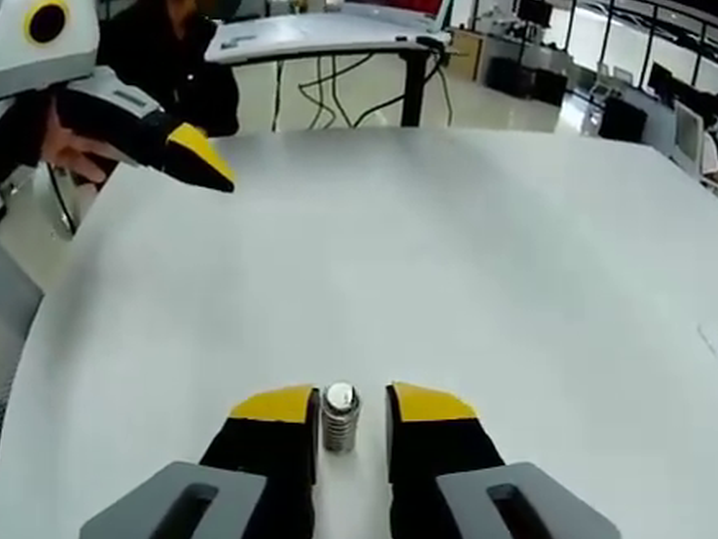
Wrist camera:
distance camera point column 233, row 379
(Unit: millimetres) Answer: 185 millimetres or so.
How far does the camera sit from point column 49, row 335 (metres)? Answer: Approximately 0.178 metres.
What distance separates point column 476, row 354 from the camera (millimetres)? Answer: It's roughly 210 millimetres from the lens.
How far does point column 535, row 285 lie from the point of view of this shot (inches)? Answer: Roughly 10.2 inches from the viewpoint.
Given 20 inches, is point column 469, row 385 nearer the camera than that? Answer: Yes
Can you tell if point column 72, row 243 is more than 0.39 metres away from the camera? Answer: No
